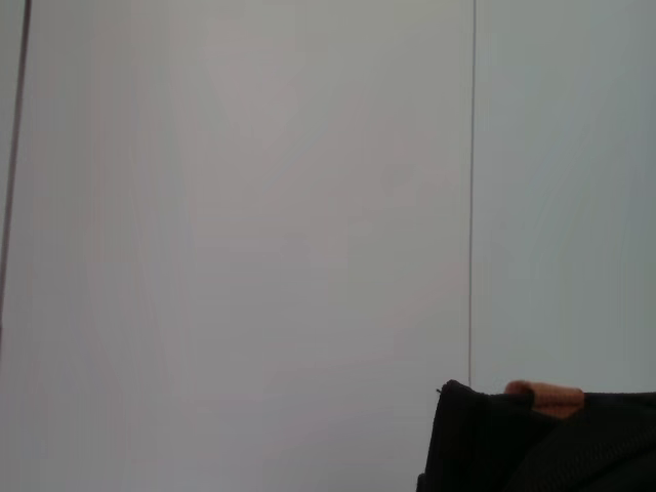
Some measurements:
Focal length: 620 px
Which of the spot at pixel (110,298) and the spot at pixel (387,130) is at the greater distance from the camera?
the spot at pixel (387,130)

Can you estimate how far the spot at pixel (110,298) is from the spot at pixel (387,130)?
26.1 centimeters

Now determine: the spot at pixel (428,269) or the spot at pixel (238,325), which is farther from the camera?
the spot at pixel (428,269)

